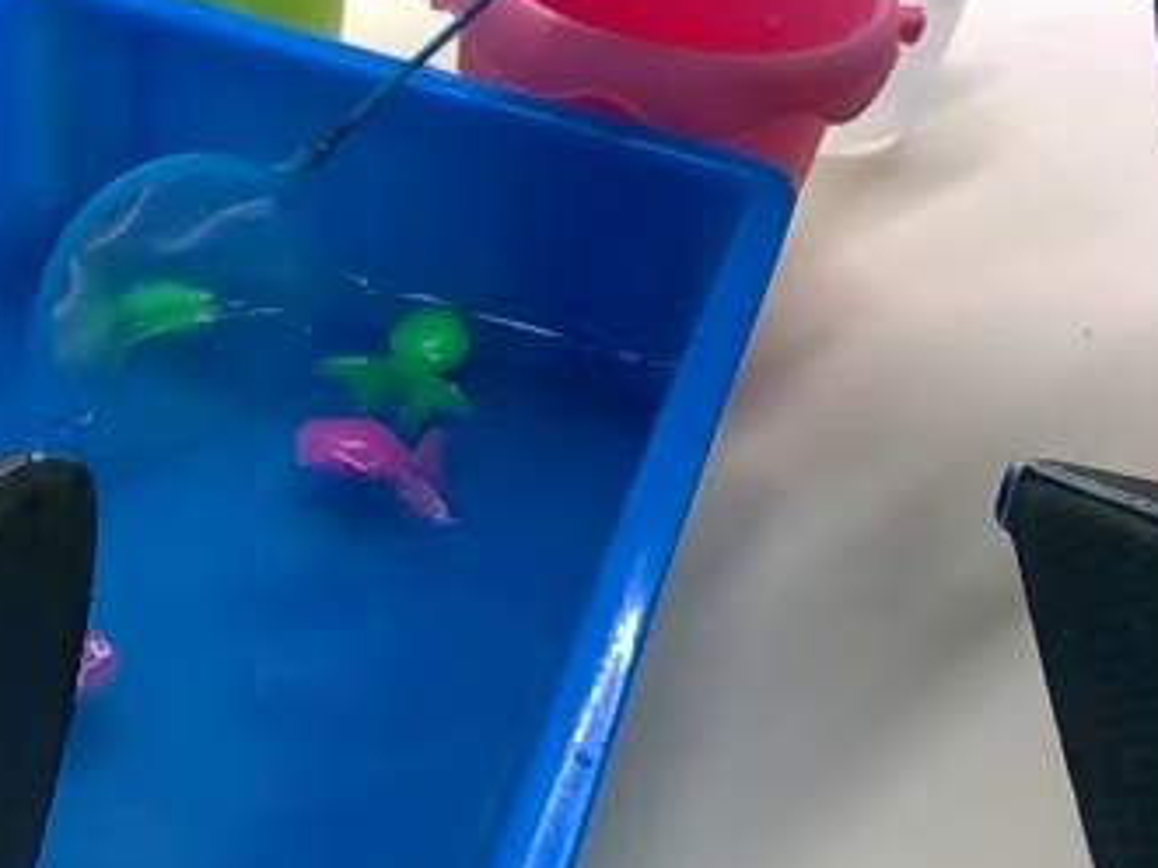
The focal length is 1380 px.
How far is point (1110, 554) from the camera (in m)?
0.086
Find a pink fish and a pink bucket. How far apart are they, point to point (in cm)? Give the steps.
Pink fish: at (358, 449), depth ≈ 29.3 cm
Pink bucket: at (613, 47), depth ≈ 30.9 cm
Offset in the image plane ≈ 10.8 cm
Depth offset = 30.9 - 29.3 = 1.6 cm
Straight-line distance = sqrt(offset in the image plane^2 + depth offset^2) = sqrt(10.8^2 + 1.6^2) = 10.9 cm
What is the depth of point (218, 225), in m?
0.315
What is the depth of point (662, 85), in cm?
30.7
